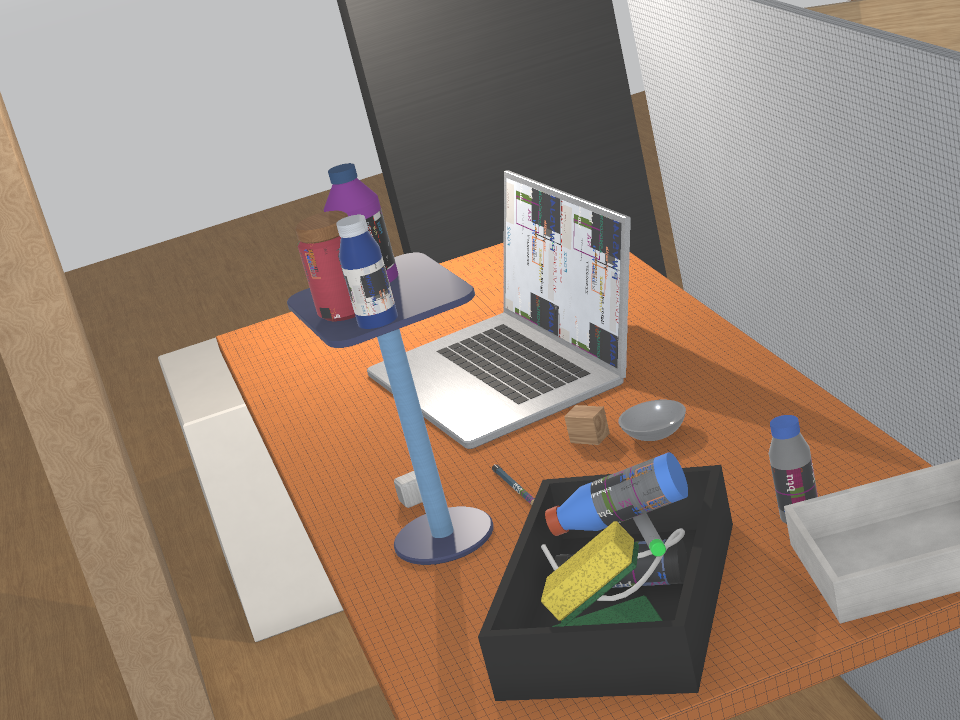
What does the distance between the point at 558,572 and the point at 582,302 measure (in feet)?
2.291

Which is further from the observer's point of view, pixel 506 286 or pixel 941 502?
pixel 506 286

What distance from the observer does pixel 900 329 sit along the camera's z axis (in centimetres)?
218.0

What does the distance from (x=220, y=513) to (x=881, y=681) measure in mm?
1306

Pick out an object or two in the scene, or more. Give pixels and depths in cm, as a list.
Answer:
- sponge (590, 573): 158.8 cm
- charger (408, 490): 201.9 cm

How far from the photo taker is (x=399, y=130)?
292.9 centimetres

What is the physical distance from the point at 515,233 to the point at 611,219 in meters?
0.287

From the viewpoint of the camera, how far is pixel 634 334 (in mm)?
2348

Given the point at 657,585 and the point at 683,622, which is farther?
the point at 657,585

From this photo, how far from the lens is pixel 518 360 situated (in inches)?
91.56

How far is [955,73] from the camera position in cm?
184.0

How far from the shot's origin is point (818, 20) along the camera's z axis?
6.947ft

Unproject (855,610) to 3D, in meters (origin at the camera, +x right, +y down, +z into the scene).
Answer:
(0.360, 0.240, 1.607)

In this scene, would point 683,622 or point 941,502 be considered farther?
point 941,502

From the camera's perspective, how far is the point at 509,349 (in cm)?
237.1

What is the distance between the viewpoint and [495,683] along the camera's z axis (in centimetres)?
161.5

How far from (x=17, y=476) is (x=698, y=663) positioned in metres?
3.181

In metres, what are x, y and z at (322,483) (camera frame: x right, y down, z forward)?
(-0.202, 0.158, 2.145)
